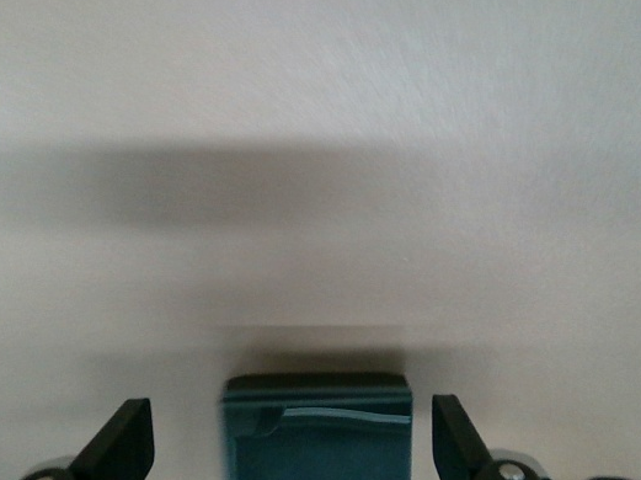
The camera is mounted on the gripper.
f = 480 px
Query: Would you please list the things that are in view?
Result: In view are a dark teal object, two black gripper fingers and a pale surface with shadows.
Query: What distance separates the spot at pixel (586, 426) from the point at pixel (316, 453)?
Result: 4.5 in.
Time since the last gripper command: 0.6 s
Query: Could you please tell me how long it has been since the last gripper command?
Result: It has been 0.6 s since the last gripper command.
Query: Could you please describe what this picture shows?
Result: The picture shows a plain, pale surface with soft shadows across it, a dark teal, glossy-looking object at the bottom edge, and a black gripper finger on either side of that object.
Query: Need depth of the point at pixel (316, 453) from the camera.
Result: 7.0 in.
